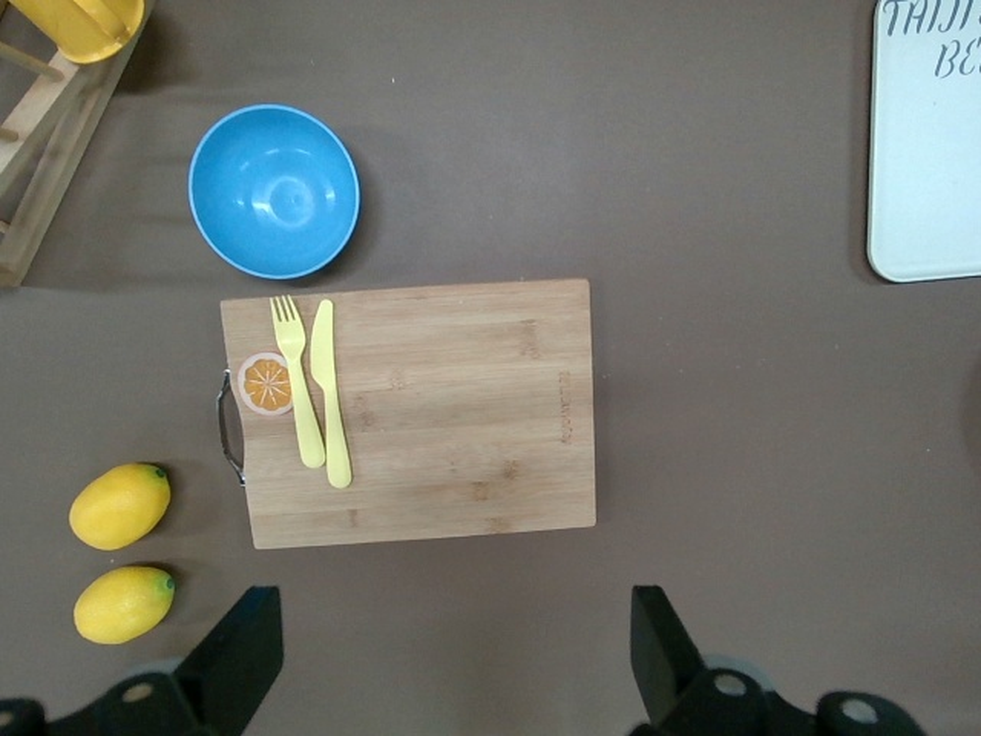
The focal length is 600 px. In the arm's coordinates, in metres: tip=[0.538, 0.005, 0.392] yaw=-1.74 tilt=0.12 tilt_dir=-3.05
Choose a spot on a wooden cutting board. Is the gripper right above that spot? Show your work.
Wooden cutting board: at (465, 382)
Going straight down, the gripper lands at: (470, 358)
Gap right in the image ≈ -0.005 m
Gap up in the image ≈ -0.022 m
Image right, in the arm's axes = (cos(yaw), sin(yaw)) = (cos(-1.74), sin(-1.74)) = (-0.168, -0.986)
Image up, in the arm's axes = (-sin(yaw), cos(yaw)) = (0.986, -0.168)
Move = gap right * image right + gap up * image up = -0.005 * (-0.168, -0.986) + (-0.022) * (0.986, -0.168) = (-0.021, 0.009) m
Goal = tip + move = (0.538, 0.005) + (-0.021, 0.009) = (0.517, 0.014) m
Length of the move = sqrt((-0.021)^2 + 0.009^2) = 0.023 m
Lined up (within 0.02 m)? 0.023 >= 0.02, so no
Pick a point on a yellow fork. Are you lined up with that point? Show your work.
Yellow fork: at (292, 336)
Going straight down, the gripper lands at: (470, 358)
Gap right in the image ≈ -0.157 m
Gap up in the image ≈ 0.024 m
Image right, in the arm's axes = (cos(yaw), sin(yaw)) = (cos(-1.74), sin(-1.74)) = (-0.168, -0.986)
Image up, in the arm's axes = (-sin(yaw), cos(yaw)) = (0.986, -0.168)
Move = gap right * image right + gap up * image up = -0.157 * (-0.168, -0.986) + 0.024 * (0.986, -0.168) = (0.050, 0.151) m
Goal = tip + move = (0.538, 0.005) + (0.050, 0.151) = (0.588, 0.156) m
Length of the move = sqrt(0.050^2 + 0.151^2) = 0.159 m
Lined up (within 0.02 m)? 0.159 >= 0.02, so no
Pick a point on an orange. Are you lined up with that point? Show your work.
Orange: at (264, 379)
Going straight down, the gripper lands at: (470, 358)
Gap right in the image ≈ -0.185 m
Gap up in the image ≈ -0.014 m
Image right, in the arm's axes = (cos(yaw), sin(yaw)) = (cos(-1.74), sin(-1.74)) = (-0.168, -0.986)
Image up, in the arm's axes = (-sin(yaw), cos(yaw)) = (0.986, -0.168)
Move = gap right * image right + gap up * image up = -0.185 * (-0.168, -0.986) + (-0.014) * (0.986, -0.168) = (0.017, 0.185) m
Goal = tip + move = (0.538, 0.005) + (0.017, 0.185) = (0.555, 0.190) m
Length of the move = sqrt(0.017^2 + 0.185^2) = 0.186 m
Lined up (within 0.02 m)? 0.186 >= 0.02, so no
